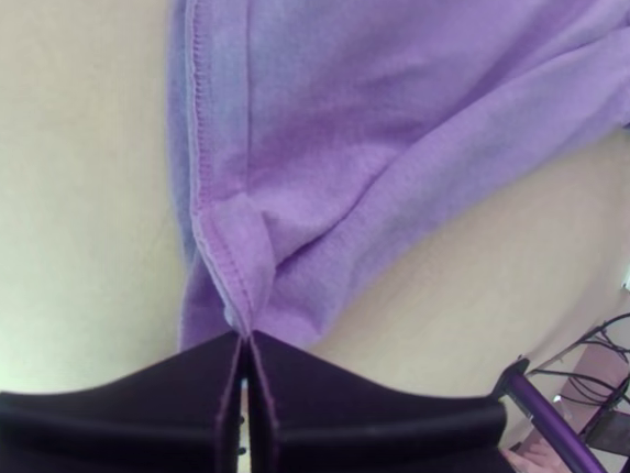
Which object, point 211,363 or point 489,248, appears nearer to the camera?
point 211,363

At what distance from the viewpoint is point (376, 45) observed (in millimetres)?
158

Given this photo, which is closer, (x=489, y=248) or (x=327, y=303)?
(x=327, y=303)

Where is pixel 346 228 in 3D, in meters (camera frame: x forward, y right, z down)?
(0.183, 0.015, -0.004)

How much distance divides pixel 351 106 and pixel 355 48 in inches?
1.05

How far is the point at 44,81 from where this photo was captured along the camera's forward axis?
110 millimetres

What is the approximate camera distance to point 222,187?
0.509 feet

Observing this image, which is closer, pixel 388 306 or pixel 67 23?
pixel 67 23

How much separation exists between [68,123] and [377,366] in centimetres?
23.5

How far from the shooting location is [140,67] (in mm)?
124

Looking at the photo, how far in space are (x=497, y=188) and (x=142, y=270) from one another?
0.213m

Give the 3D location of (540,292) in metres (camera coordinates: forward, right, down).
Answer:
(0.310, 0.216, 0.050)

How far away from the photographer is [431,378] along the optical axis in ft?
0.957

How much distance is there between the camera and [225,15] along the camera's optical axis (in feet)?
0.421

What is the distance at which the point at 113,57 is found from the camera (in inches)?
4.64

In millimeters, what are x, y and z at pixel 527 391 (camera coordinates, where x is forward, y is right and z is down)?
(336, 234, 158)

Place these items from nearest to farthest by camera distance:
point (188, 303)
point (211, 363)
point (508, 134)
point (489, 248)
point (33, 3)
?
point (211, 363), point (33, 3), point (188, 303), point (508, 134), point (489, 248)

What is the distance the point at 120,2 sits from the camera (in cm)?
10.9

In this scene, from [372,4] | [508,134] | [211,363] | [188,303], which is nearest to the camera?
[211,363]

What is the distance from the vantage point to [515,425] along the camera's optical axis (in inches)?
19.21

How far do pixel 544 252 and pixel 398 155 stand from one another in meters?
0.192

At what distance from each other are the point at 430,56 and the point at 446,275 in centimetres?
13.6

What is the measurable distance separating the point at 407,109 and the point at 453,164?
0.136 ft
